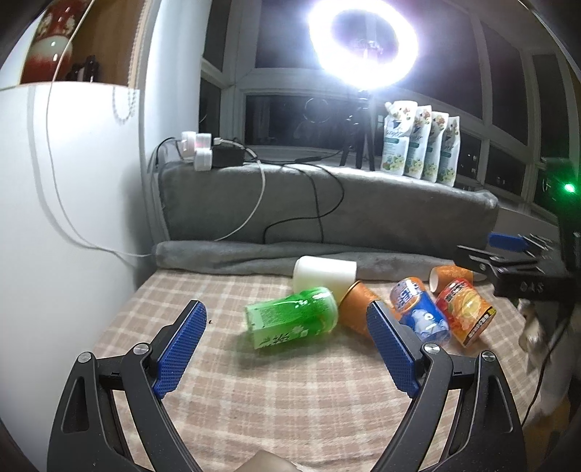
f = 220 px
### the point at (368, 401) vs the point at (421, 317), which is further away
point at (421, 317)

### the point at (382, 289) vs the point at (308, 386), which is further away
point at (382, 289)

### the point at (181, 393) vs the point at (471, 245), which is further away
point at (471, 245)

### Tell me the distance from the viewpoint to the point at (214, 404). Report lengths in inches. Just the number.
7.5

### What distance separates the point at (421, 317) from the point at (368, 401), in inches? Just the number.
5.2

